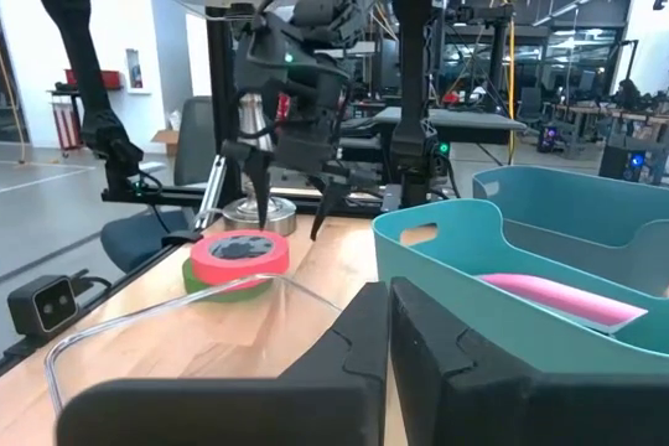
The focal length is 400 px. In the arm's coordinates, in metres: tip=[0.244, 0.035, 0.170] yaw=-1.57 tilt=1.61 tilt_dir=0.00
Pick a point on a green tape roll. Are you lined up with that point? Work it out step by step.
Green tape roll: pixel (195, 285)
Spot straight below the gripper: below the picture
Error right in the picture ≈ -0.187 m
Error up in the picture ≈ 0.327 m
Picture right, in the arm's axes = (cos(yaw), sin(yaw)) = (cos(-1.57), sin(-1.57)) = (0.001, -1.000)
Picture up, in the arm's axes = (-sin(yaw), cos(yaw)) = (1.000, 0.001)
Move = error right * picture right + error up * picture up = -0.187 * (0.001, -1.000) + 0.327 * (1.000, 0.001) = (0.327, 0.187) m
Goal = tip + move = (0.244, 0.035) + (0.327, 0.187) = (0.571, 0.222) m
Length of the move = sqrt(0.327^2 + 0.187^2) = 0.377 m
Lined up (within 0.02 m)? 0.377 >= 0.02, so no
